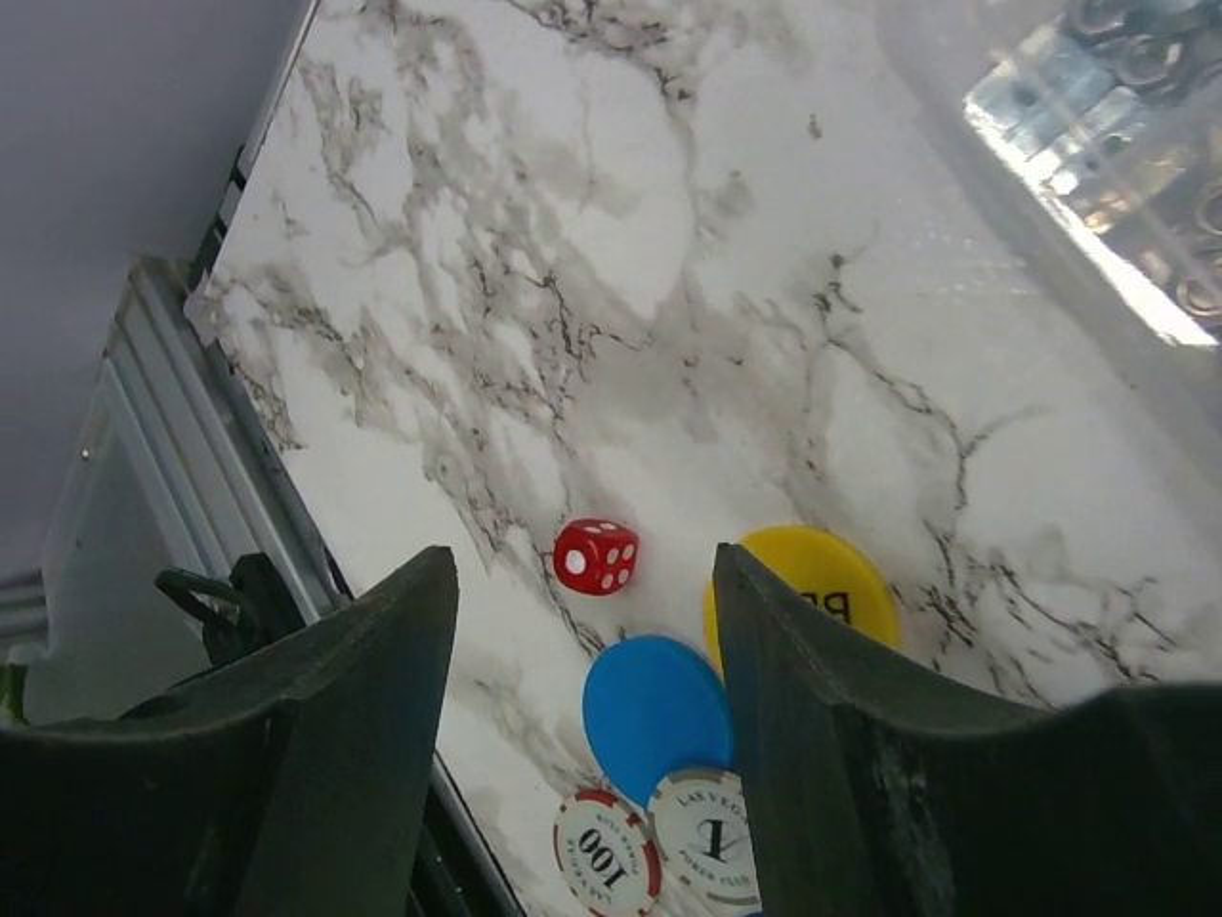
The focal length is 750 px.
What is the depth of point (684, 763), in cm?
20.4
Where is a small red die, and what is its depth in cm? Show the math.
Pixel: (596, 549)
Edges: (554, 546), (634, 566)
Size in pixels = √((634 - 554)² + (566 - 546)²) = 82 px
Actual size ≈ 2.3 cm
Depth = focal length × actual size / size in pixels = 750 × 2.3 / 82 = 21.0 cm
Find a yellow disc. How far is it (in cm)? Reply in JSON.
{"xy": [816, 562], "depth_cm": 18.0}
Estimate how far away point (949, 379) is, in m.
0.164
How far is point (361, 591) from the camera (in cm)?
30.2
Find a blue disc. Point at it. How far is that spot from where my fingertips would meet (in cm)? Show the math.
Where the fingertips would meet: pixel (585, 561), depth ≈ 14.9 cm
Blue disc: pixel (655, 707), depth ≈ 20.9 cm
Forward = object depth - fingertip depth = 20.9 - 14.9 = 6.0 cm
Right of the fingertips ≈ 1.7 cm
Down from the fingertips ≈ 4.9 cm
Distance = √(forward² + right² + down²) = √(6.0² + 1.7² + 4.9²) = 7.9 cm
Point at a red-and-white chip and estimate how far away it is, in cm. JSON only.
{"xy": [608, 860], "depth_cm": 22.8}
